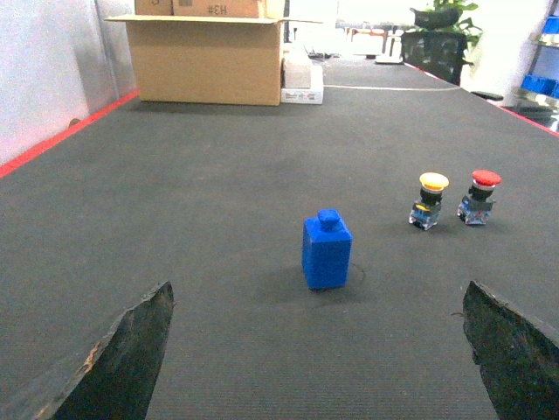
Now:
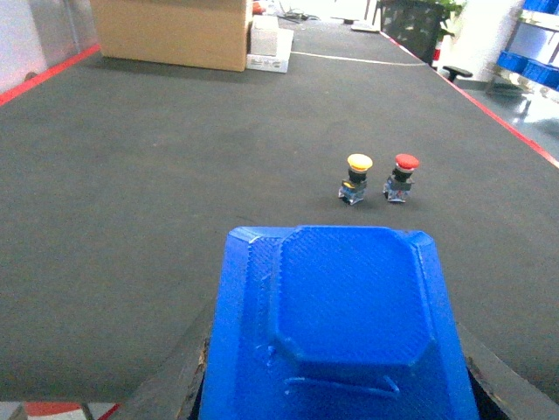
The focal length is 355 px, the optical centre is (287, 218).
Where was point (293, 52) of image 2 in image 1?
[324, 85]
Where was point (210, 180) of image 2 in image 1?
[264, 211]
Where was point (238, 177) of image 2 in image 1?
[293, 206]
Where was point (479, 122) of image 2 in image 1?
[538, 138]
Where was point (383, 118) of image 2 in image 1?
[433, 140]
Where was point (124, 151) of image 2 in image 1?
[170, 186]
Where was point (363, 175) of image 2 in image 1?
[439, 195]
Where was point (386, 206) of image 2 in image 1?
[465, 229]
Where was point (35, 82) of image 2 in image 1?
[78, 128]
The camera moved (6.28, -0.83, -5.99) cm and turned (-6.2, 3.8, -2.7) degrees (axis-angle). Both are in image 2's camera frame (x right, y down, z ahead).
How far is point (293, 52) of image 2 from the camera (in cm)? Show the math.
Same point in image 1: (324, 85)
Lens distortion: small
Without the rotation = (324, 85) rotated by (6.2, -3.8, 2.7) degrees = (309, 41)
Parallax in x = 309 - 293 = 16 px
Pixels from centre = 309 - 287 = 22 px
Depth = (focal length * move right - pixels from centre * move ahead) / parallax = (355 * 6.28 - 22 * (-5.99)) / 16 = (2229.4 - (-131.78)) / 16 = 2361.18 / 16 = 147.6 cm
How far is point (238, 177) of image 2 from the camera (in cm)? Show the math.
Same point in image 1: (293, 206)
Lens distortion: small
Without the rotation = (293, 206) rotated by (6.2, -3.8, 2.7) degrees = (271, 167)
Parallax in x = 271 - 238 = 33 px
Pixels from centre = 271 - 287 = -16 px
Depth = (focal length * move right - pixels from centre * move ahead) / parallax = (355 * 6.28 - (-16) * (-5.99)) / 33 = (2229.4 - 95.84) / 33 = 2133.56 / 33 = 64.7 cm
